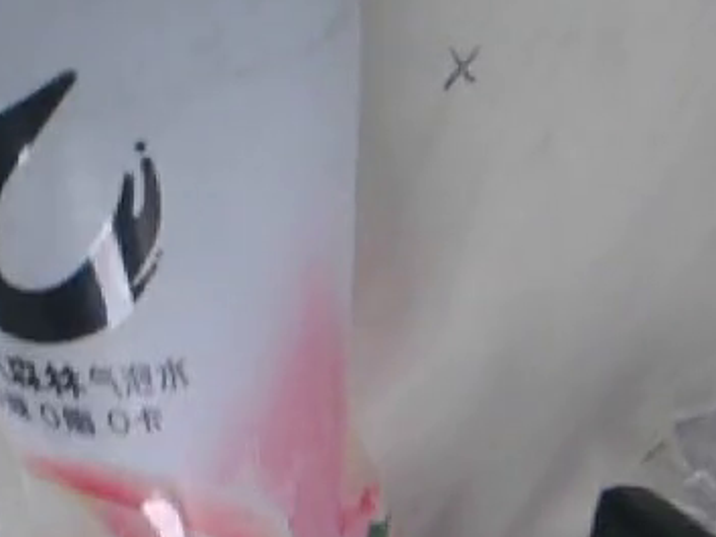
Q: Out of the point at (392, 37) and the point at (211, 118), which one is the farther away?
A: the point at (392, 37)
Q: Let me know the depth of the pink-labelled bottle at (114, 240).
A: roughly 0.114 m
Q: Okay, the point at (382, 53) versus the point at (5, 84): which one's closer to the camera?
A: the point at (5, 84)
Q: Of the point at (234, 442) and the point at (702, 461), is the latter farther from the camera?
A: yes
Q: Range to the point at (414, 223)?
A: roughly 0.213 m
